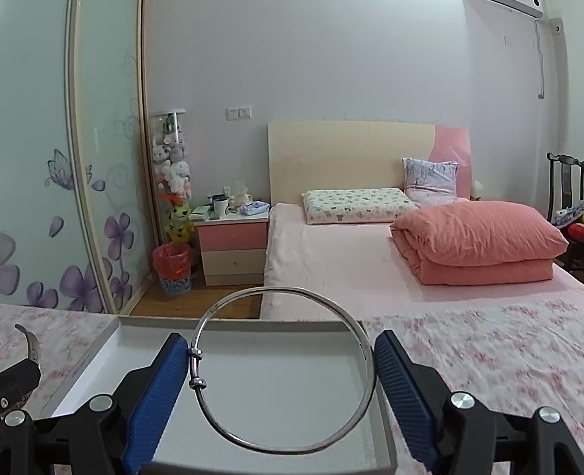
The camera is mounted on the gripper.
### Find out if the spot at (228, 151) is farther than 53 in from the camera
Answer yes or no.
Yes.

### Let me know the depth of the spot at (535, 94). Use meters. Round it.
Roughly 2.02 m from the viewpoint.

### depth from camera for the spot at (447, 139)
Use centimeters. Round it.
Around 209 cm.

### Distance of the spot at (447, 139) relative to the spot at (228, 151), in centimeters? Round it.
I'd say 158 cm.

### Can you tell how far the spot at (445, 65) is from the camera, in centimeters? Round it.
About 199 cm.

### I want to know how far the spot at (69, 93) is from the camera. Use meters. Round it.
The spot at (69, 93) sits about 1.18 m away.

